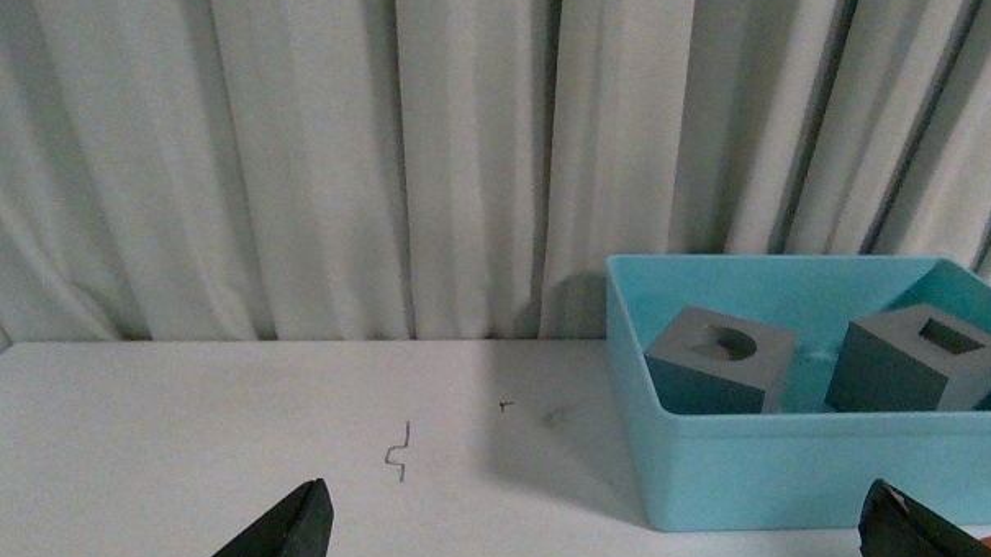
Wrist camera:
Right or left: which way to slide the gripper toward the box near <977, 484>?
Right

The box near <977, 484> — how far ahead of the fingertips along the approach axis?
~0.243 m

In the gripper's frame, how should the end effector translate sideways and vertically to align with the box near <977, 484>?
Right: 0.286 m / down: 0.216 m

